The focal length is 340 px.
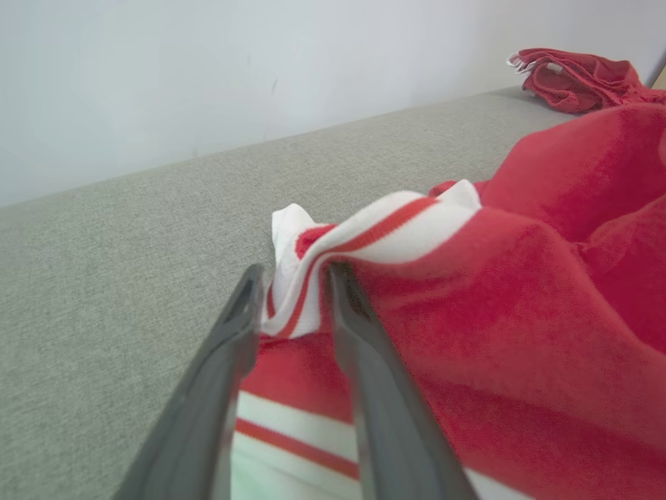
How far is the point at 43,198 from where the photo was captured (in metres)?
0.229

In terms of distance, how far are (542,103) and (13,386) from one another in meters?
0.554

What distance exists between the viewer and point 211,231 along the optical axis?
0.198 meters

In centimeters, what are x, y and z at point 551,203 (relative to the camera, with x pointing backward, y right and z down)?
(-17.3, 10.4, -2.2)

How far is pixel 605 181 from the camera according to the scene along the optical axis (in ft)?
0.533

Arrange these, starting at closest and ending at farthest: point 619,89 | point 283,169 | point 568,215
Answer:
1. point 568,215
2. point 283,169
3. point 619,89

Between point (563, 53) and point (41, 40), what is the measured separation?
0.546 m

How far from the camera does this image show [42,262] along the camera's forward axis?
16.8 cm

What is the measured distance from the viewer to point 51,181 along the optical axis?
1.113 feet

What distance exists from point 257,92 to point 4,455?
42.8 cm

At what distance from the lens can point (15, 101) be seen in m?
0.285

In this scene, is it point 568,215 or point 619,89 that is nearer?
point 568,215

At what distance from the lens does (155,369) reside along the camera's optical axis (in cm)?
13.1

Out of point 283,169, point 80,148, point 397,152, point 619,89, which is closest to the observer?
point 283,169

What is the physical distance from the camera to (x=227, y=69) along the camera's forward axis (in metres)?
0.390

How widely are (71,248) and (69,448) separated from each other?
0.120 metres

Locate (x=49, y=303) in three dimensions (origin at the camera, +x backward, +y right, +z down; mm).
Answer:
(-148, -141, 27)

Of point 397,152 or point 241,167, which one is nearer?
point 241,167

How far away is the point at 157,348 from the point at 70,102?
0.326 m

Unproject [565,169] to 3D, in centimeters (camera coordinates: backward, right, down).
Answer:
(-17.2, 11.1, -3.8)

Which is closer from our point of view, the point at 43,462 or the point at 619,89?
the point at 43,462

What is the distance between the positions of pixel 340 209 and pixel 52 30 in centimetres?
32.2

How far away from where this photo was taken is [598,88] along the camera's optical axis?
37.9cm
